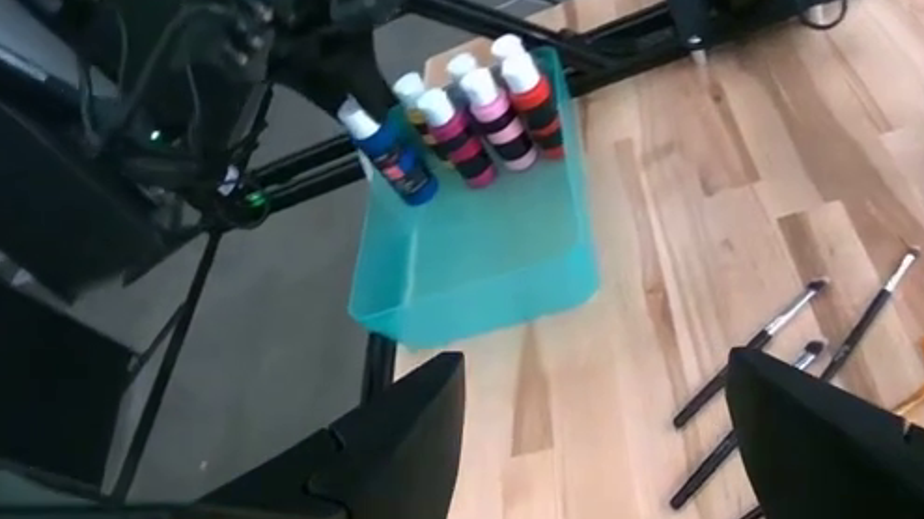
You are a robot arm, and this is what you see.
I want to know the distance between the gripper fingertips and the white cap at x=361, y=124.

16.8 inches

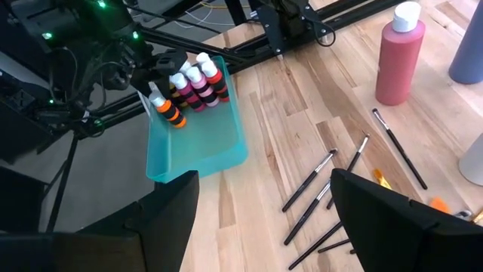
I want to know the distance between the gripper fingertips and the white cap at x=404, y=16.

12.3 inches

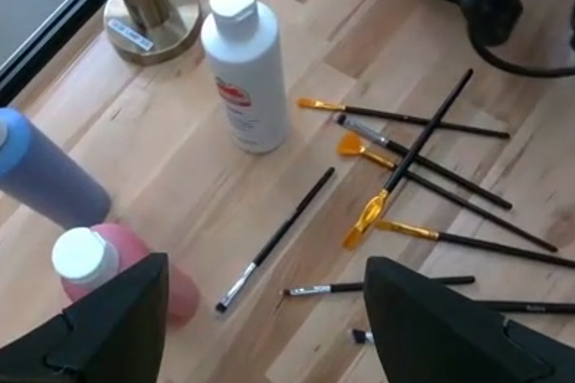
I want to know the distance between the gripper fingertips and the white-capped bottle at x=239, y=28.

8.2 inches

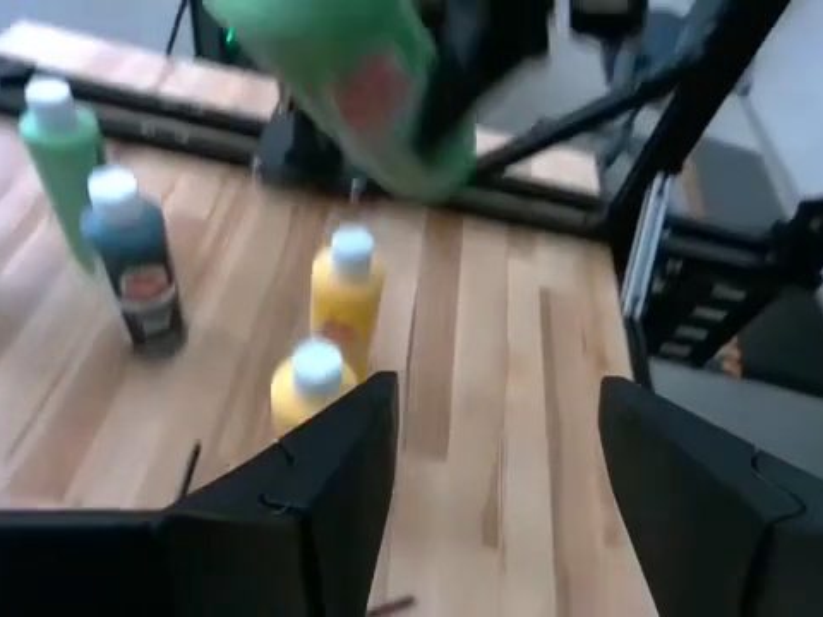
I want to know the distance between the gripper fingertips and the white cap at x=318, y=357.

8.1 inches

